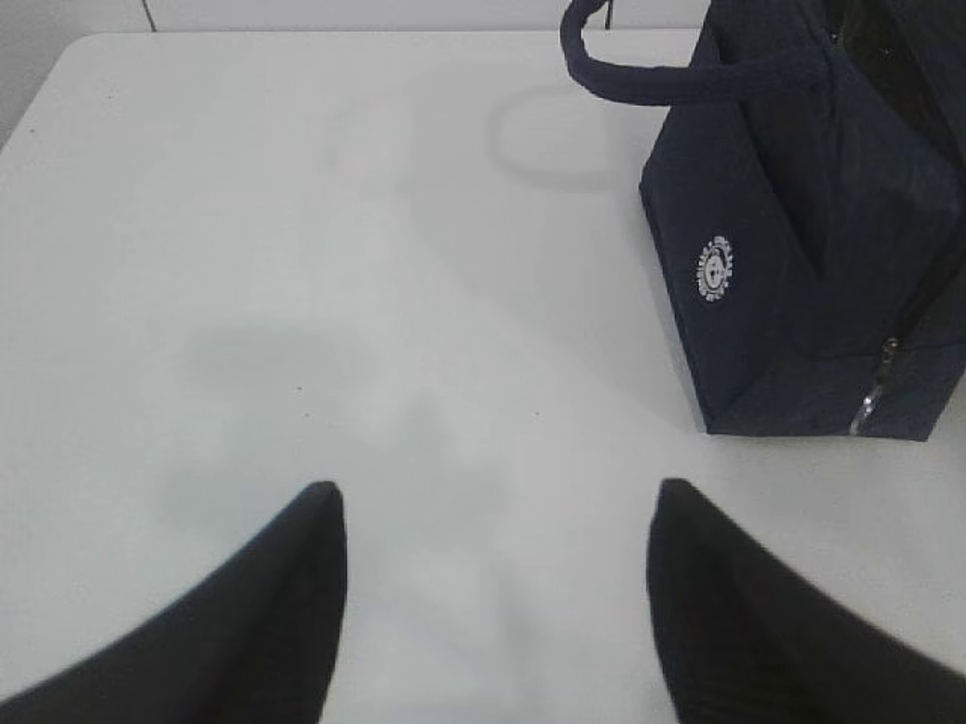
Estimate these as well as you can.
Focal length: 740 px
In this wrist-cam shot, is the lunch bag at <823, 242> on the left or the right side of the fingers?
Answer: right
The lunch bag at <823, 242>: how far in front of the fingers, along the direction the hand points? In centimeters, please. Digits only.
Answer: 20.7
